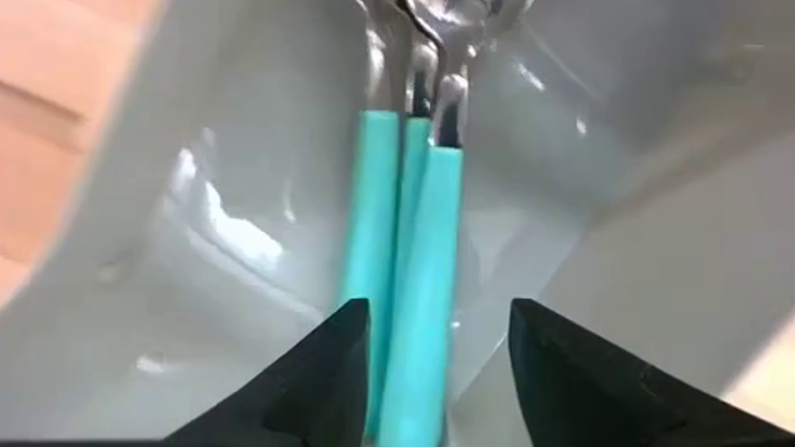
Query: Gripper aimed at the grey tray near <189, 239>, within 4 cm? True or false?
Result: False
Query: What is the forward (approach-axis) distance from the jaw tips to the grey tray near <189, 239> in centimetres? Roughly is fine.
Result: About 7 cm
